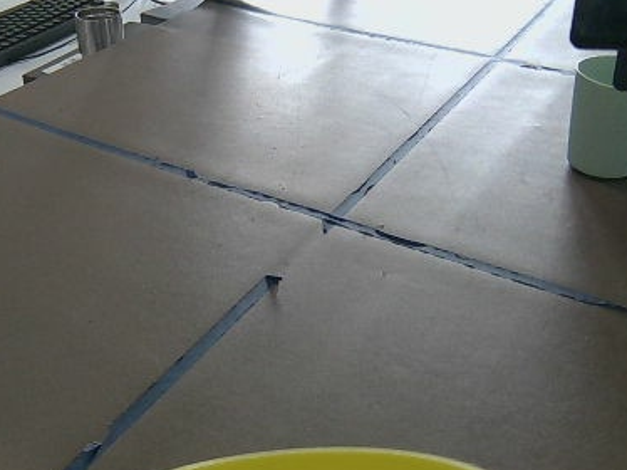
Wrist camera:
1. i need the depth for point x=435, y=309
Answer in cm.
51.8 cm
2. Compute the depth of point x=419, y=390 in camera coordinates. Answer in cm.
45.3 cm
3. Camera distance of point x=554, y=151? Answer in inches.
28.3 in
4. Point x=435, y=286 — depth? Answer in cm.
54.0 cm
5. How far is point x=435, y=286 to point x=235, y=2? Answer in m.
0.657 m
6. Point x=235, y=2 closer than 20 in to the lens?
no
